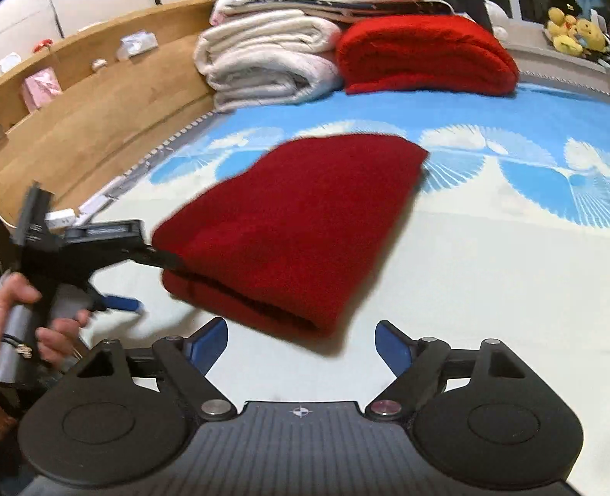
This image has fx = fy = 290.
viewer distance to pixel (411, 152) - 37.3 cm
pixel (240, 341) or pixel (437, 117) in front - pixel (240, 341)
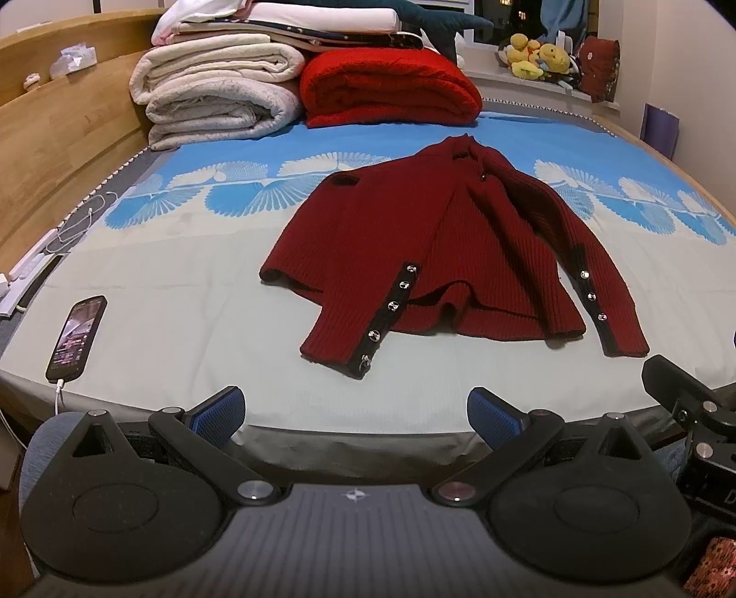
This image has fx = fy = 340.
viewer distance to pixel (304, 100) - 91.4 cm
pixel (526, 312) or pixel (582, 439) in front - pixel (582, 439)
